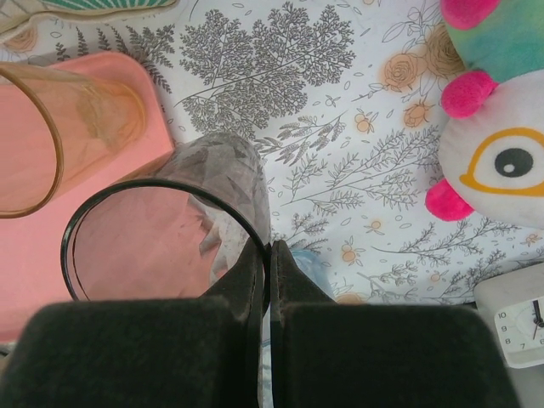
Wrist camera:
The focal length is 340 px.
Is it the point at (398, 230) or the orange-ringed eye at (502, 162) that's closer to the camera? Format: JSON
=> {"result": "orange-ringed eye at (502, 162)"}
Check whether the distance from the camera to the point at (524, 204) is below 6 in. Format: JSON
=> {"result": false}
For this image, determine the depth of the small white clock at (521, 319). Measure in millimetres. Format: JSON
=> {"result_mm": 324}
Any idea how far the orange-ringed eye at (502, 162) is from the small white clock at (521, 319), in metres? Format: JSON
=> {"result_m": 0.192}
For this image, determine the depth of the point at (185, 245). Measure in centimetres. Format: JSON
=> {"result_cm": 18.4}
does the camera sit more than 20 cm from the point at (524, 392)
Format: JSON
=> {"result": true}
